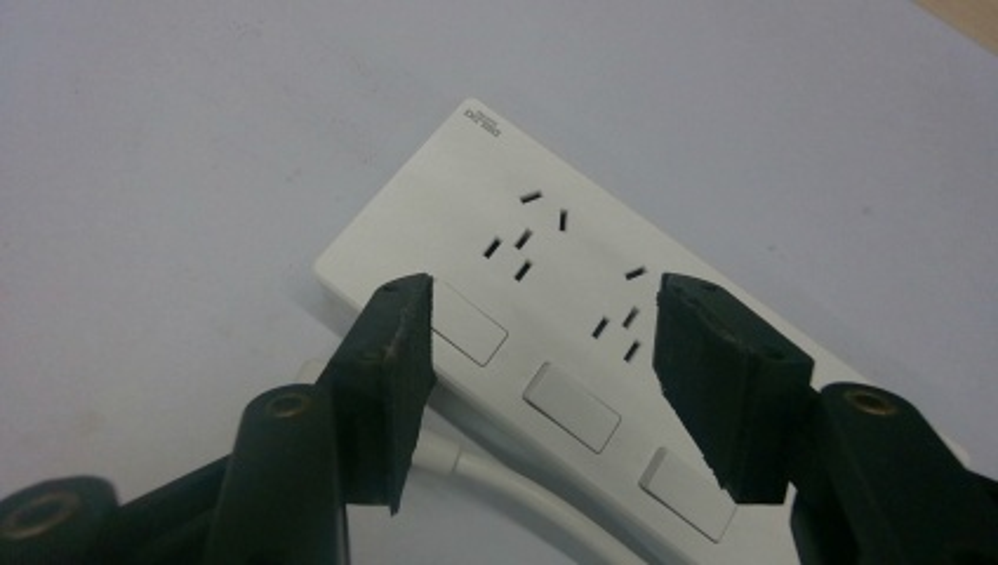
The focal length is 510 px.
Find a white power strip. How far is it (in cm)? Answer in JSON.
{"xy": [544, 262], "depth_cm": 16.9}
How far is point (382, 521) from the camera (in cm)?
16.5
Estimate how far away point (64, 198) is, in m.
0.180
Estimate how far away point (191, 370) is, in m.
0.170
